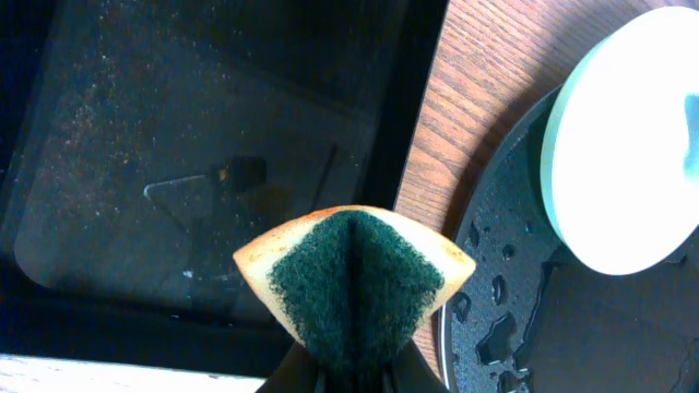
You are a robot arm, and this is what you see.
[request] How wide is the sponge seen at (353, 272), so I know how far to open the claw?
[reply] 3.6cm
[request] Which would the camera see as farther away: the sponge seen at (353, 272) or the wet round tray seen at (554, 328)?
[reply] the wet round tray
